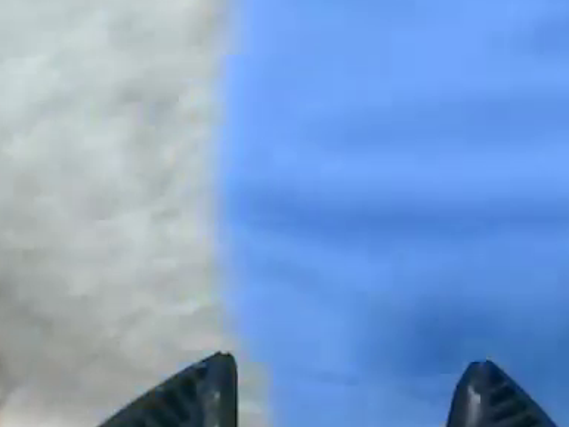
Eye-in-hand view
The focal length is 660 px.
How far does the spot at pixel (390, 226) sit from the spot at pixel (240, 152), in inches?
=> 1.8
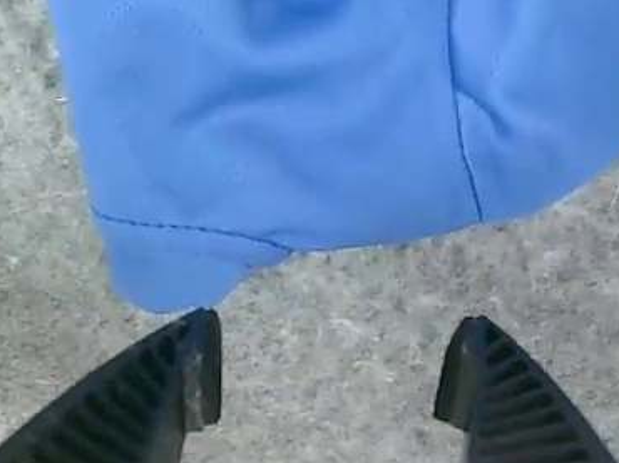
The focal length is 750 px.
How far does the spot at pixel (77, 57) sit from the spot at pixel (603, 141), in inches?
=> 5.4
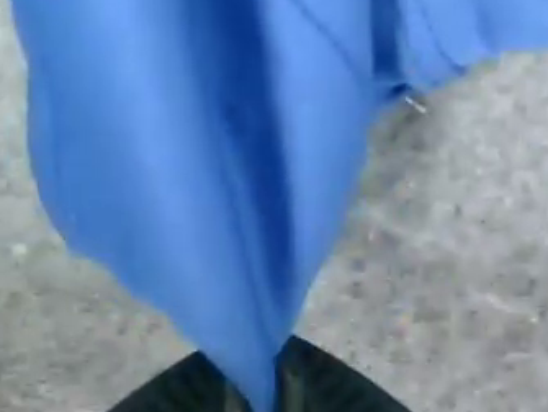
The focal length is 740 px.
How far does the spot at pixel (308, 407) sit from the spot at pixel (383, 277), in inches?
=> 1.7
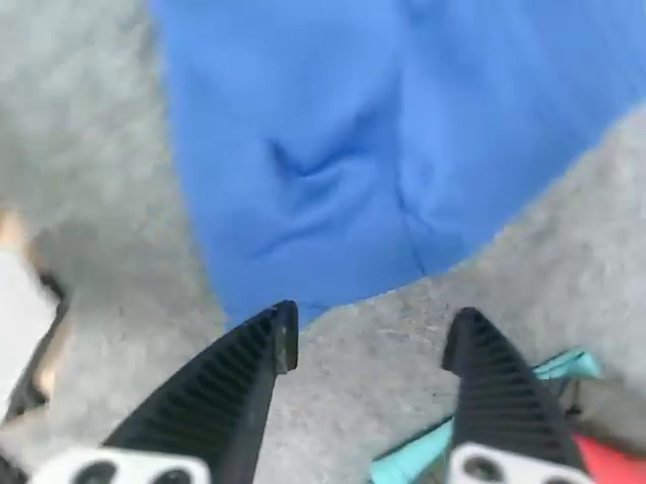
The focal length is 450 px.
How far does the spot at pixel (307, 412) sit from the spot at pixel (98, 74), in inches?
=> 7.9
